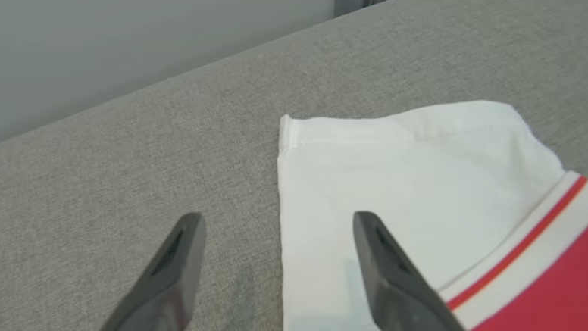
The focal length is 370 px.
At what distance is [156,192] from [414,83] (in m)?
0.159

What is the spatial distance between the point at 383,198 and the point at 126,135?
0.498 ft

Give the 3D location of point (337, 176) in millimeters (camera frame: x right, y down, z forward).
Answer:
(21, 5, 178)

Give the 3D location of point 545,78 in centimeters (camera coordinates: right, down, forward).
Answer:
(14.7, -5.1, 22.0)

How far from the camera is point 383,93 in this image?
0.221 m

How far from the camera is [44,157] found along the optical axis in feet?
0.708

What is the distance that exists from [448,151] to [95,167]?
0.624ft

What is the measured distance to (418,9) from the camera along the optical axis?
0.883 feet

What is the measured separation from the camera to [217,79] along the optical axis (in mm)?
240

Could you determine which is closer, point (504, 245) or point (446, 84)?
point (504, 245)

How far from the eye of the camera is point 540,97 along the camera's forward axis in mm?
212

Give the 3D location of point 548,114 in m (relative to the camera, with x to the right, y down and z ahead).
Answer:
(0.139, -0.028, 0.205)

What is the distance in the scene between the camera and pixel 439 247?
0.157 metres

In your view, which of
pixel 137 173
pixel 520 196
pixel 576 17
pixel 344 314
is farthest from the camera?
pixel 576 17

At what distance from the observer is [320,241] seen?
0.164m

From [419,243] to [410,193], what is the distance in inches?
0.95

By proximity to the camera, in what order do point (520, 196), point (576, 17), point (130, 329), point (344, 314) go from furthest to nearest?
point (576, 17) > point (520, 196) > point (344, 314) > point (130, 329)

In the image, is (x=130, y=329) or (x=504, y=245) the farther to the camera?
(x=504, y=245)

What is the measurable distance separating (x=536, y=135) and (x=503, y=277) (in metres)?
0.091

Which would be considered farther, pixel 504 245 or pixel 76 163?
pixel 76 163

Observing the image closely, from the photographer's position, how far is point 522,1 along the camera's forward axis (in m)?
0.266

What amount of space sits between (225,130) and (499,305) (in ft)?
0.521

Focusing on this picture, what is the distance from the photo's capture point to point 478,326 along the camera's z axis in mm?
140
